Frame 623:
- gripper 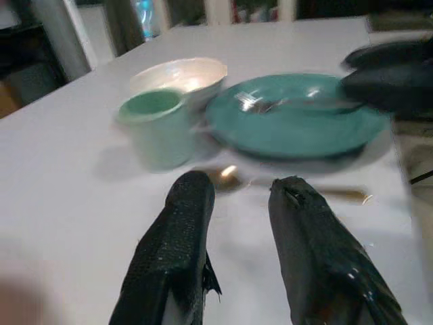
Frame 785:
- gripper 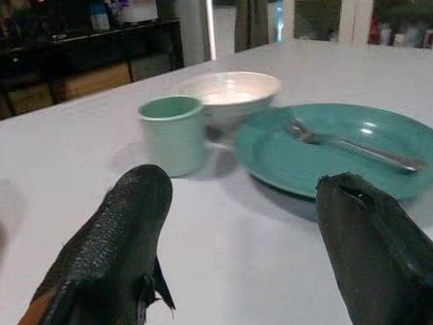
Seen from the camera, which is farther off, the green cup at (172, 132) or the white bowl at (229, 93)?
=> the white bowl
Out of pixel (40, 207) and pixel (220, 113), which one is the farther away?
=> pixel (220, 113)
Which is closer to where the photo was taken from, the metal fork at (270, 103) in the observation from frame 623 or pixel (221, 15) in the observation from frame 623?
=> the metal fork at (270, 103) in the observation from frame 623
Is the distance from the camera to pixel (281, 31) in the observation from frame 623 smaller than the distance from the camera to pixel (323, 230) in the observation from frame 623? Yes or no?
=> no
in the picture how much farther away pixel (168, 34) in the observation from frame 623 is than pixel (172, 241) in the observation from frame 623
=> around 0.888 metres
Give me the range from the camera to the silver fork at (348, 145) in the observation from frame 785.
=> around 0.395 metres
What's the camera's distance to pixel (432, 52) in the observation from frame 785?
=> around 0.822 metres
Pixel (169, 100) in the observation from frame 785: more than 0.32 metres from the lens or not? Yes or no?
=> yes
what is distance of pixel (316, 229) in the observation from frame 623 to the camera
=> around 0.067 metres
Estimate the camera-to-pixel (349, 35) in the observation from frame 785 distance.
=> around 1.209 metres
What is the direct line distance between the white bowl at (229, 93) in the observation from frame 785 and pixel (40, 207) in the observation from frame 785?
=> around 0.330 metres
